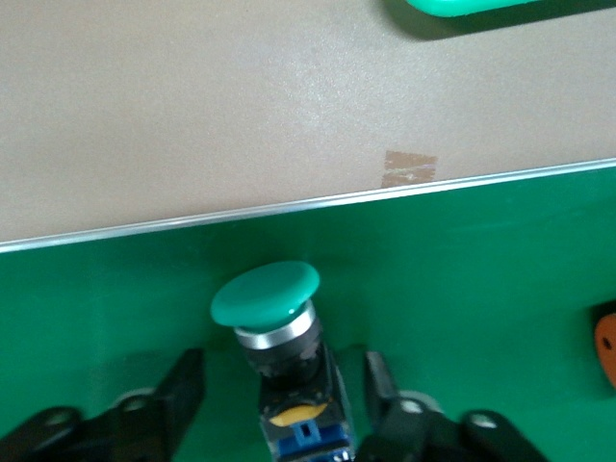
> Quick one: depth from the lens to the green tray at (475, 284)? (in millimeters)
151 millimeters
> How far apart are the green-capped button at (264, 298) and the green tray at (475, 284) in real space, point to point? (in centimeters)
8.5 centimeters
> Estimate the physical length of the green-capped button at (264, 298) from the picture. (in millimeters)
42 millimeters
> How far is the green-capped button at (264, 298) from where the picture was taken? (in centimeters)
13.4 centimeters
